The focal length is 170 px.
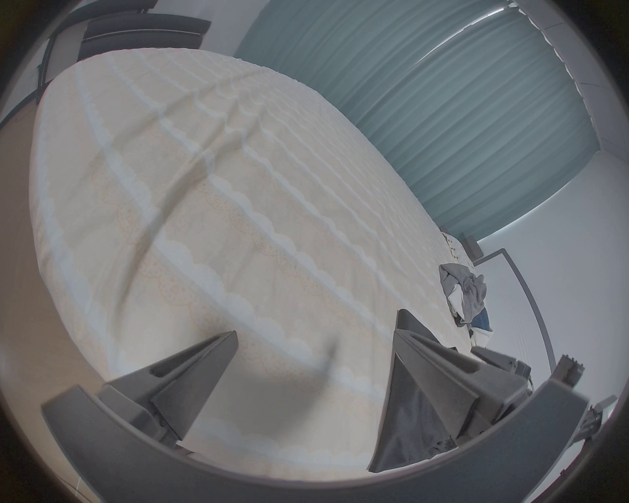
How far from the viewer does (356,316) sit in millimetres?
178

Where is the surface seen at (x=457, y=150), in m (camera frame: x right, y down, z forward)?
(1.210, -0.847, 1.020)

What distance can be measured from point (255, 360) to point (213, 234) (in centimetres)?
9.7

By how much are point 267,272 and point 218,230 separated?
0.175ft

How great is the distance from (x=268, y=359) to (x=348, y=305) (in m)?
0.103

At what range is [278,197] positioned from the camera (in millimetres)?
187

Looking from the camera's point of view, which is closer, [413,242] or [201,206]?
[201,206]

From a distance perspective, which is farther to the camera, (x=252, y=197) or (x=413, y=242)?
(x=413, y=242)

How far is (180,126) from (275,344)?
24.4 centimetres

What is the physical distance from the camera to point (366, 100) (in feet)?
3.615

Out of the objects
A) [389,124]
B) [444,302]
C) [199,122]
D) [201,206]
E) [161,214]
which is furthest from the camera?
[389,124]

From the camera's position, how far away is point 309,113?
448 mm

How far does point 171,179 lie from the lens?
4.31 inches

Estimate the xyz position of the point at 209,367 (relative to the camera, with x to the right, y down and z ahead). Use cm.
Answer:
(-4.7, 5.3, 6.1)

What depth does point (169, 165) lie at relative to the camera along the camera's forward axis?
0.113 m

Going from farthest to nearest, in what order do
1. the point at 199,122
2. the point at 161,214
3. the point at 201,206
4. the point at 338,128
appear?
1. the point at 338,128
2. the point at 199,122
3. the point at 201,206
4. the point at 161,214

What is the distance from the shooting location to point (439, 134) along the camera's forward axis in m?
1.020

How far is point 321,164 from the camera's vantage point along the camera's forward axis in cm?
29.9

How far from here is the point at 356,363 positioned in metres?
0.147

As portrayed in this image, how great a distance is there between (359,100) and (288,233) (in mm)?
1641

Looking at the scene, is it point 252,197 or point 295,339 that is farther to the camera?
point 252,197

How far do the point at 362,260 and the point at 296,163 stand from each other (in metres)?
0.178

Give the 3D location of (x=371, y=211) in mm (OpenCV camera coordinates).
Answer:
(120, -85, 339)
